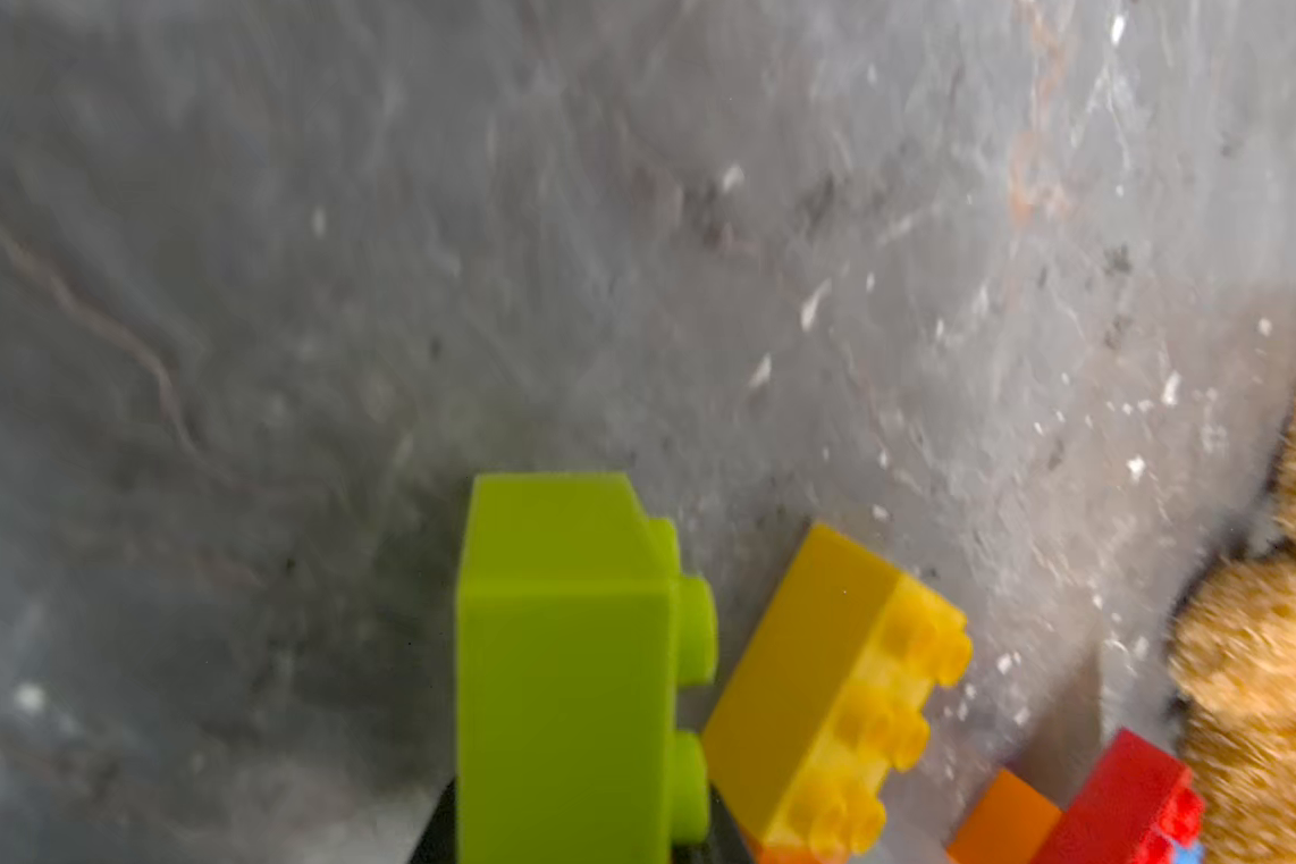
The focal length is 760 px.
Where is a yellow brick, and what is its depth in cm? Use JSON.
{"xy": [816, 720], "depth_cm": 12.3}
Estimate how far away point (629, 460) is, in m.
0.11
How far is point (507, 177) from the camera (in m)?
0.08
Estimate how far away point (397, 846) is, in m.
0.10
